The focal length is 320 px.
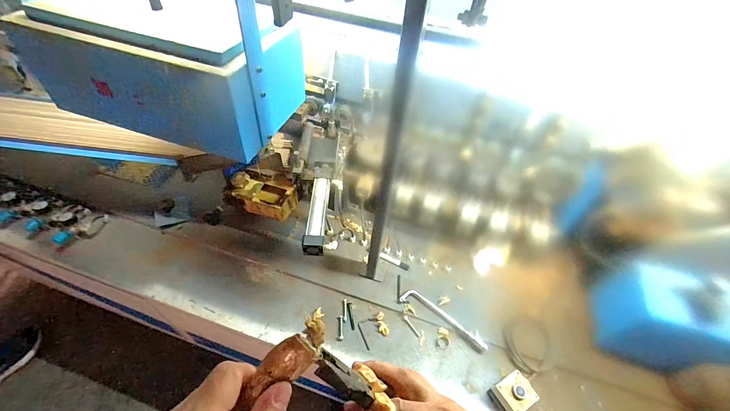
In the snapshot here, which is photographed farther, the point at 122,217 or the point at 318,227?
the point at 122,217

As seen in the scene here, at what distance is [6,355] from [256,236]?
3.763ft

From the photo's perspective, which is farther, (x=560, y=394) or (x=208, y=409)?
(x=560, y=394)

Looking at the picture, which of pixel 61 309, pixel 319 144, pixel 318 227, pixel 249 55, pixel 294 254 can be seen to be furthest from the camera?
pixel 61 309

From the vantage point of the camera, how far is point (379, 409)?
26.2cm

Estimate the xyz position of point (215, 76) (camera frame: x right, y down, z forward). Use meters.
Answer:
(-0.256, -0.220, 0.541)

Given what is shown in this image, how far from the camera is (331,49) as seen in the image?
0.914m

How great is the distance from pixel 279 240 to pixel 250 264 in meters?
0.115

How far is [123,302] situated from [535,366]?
4.102ft

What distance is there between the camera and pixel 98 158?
3.634ft

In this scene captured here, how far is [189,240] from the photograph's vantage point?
101.9 cm

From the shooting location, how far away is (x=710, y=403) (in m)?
0.813

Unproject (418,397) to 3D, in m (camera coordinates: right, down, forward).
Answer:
(0.053, 0.188, 0.309)

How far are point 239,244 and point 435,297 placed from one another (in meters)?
0.626

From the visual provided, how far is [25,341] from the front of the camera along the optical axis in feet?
4.185

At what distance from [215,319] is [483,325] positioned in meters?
0.742

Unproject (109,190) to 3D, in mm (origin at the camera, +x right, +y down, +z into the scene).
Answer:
(-891, -54, 1100)

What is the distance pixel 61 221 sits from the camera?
97.5cm

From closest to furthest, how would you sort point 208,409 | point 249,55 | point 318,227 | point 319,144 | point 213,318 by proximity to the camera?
point 208,409 → point 249,55 → point 318,227 → point 213,318 → point 319,144

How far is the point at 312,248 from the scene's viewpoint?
2.468ft

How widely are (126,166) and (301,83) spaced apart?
796 mm

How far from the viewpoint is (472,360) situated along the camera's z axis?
2.743 ft

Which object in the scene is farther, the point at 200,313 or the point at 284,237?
the point at 284,237
